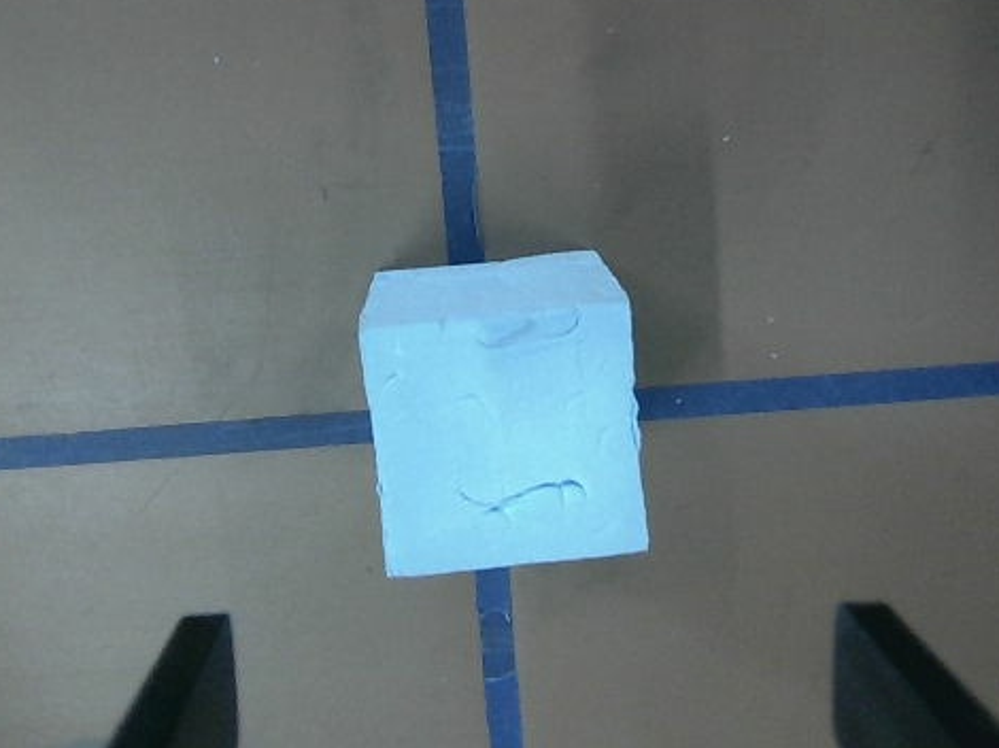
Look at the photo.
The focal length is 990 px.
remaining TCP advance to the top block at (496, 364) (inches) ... 2.2
